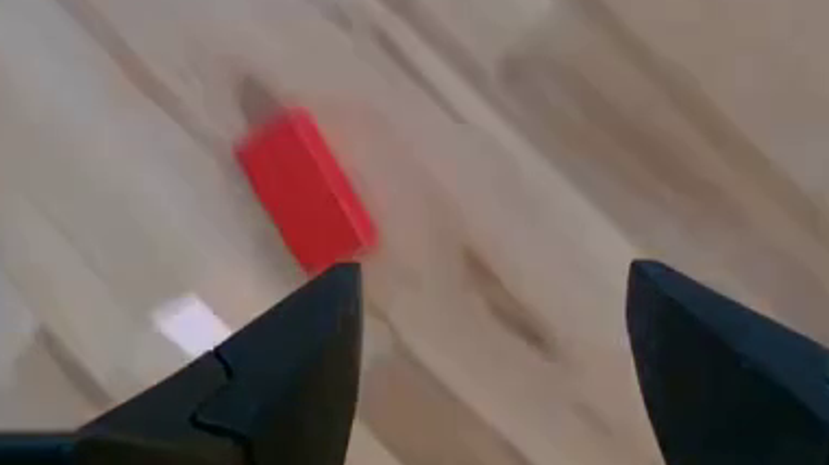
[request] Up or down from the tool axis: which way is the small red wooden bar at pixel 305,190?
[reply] Down
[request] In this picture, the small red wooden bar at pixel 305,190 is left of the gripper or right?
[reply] Left
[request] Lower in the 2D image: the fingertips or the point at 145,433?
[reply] The point at 145,433
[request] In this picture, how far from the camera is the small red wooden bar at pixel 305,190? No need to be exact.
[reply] About 272 mm
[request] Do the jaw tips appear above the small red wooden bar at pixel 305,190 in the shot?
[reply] No
